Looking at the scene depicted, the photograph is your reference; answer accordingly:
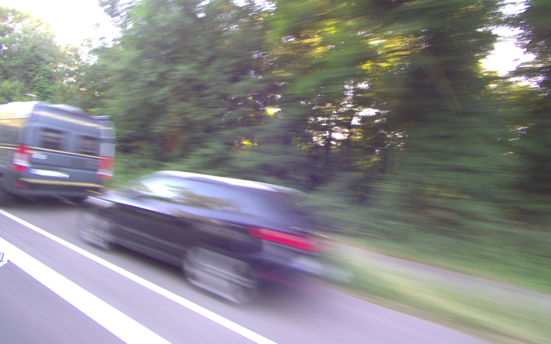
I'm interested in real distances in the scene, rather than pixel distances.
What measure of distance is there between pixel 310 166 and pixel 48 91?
3070cm

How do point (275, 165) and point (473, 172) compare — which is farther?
point (275, 165)

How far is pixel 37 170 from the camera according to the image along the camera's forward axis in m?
6.62

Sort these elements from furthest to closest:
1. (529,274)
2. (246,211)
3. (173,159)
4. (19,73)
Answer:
(19,73) > (173,159) > (529,274) > (246,211)

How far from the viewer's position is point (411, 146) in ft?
30.2

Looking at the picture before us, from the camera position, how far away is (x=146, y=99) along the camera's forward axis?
14.4 m

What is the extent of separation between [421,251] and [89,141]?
9.52 meters

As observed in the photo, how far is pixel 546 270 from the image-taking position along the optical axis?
23.5 feet

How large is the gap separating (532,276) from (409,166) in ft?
13.7

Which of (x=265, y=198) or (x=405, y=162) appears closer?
(x=265, y=198)

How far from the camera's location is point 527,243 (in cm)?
754

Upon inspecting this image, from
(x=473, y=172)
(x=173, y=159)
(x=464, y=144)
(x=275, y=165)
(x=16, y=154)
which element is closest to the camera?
(x=16, y=154)

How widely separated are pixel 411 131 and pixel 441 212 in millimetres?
2695

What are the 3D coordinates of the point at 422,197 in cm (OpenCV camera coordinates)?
(492, 58, 954)

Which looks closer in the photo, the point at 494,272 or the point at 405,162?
the point at 494,272

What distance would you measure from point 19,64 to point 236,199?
122ft

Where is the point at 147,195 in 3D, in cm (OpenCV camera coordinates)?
(-196, 22, 430)

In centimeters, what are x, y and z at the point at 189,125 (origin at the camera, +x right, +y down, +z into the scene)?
(-501, -297, 1625)

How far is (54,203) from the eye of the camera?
841 centimetres

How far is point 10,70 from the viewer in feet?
109

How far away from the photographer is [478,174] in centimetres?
817

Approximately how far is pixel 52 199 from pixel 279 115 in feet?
28.7

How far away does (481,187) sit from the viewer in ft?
28.1
